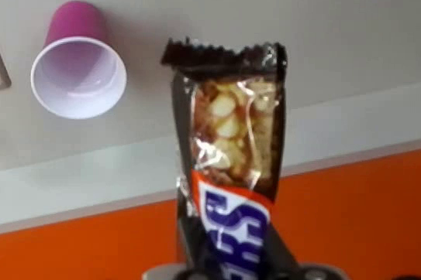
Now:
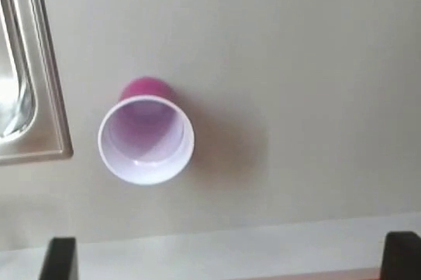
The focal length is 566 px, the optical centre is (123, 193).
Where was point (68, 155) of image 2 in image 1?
[6, 85]
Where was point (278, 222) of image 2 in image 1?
hidden
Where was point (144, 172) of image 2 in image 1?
[81, 104]
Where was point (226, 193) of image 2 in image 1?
[166, 103]
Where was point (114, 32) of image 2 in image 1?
out of view
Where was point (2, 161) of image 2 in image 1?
out of view
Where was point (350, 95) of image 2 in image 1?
out of view
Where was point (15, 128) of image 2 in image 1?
out of view
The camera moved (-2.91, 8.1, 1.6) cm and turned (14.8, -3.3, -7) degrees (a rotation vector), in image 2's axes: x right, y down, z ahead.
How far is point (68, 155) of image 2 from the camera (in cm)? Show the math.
In image 1: (6, 85)
Lens distortion: small
Without the rotation = (6, 85) rotated by (-14.8, 3.3, 7) degrees = (46, 221)
Parallax in y = 221 − 155 = 66 px
Pixels from centre = 221 − 193 = 28 px
Depth = (focal length × move down − pixels from centre × move ahead) / parallax = (566 × 8.1 − 28 × 1.6) / 66 = (4584.6 − 44.8) / 66 = 4539.8 / 66 = 68.8 cm
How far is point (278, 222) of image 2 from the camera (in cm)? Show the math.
In image 1: hidden, so can't triangulate
Depth ≈ 72.2 cm
